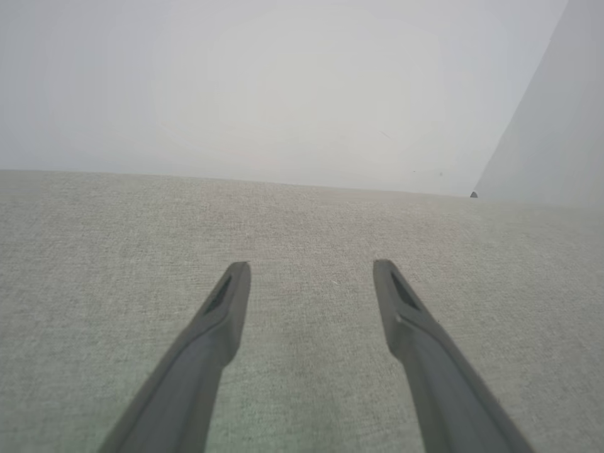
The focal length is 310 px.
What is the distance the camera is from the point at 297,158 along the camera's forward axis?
562 millimetres

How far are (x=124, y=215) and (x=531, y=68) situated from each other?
0.689 metres

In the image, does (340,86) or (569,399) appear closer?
(569,399)

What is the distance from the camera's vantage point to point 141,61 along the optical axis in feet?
1.425

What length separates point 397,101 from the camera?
529mm

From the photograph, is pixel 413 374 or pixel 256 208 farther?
pixel 256 208

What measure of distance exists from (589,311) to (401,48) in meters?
0.438

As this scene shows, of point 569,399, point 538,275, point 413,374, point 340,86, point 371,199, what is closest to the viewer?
point 413,374

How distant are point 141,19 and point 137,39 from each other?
0.027 meters

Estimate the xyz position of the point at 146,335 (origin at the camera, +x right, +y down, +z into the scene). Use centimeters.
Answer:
(-7.9, 5.6, 16.2)

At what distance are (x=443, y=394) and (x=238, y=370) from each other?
0.115 m

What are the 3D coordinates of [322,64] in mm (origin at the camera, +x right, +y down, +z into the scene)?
(32, -253, 475)

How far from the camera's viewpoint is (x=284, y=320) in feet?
0.588

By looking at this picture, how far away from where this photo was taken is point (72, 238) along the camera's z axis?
8.52 inches

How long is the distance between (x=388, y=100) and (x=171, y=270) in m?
0.470

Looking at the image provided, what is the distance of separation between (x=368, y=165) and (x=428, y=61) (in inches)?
7.99

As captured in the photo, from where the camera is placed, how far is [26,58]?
408 millimetres

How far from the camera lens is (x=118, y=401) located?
0.135m

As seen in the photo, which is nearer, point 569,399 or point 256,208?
point 569,399

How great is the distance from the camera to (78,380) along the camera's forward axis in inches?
5.49

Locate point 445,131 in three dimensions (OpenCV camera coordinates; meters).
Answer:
(0.276, -0.184, 0.579)

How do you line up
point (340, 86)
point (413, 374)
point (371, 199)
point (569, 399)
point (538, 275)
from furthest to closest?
point (340, 86), point (371, 199), point (538, 275), point (569, 399), point (413, 374)

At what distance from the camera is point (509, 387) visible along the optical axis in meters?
0.164
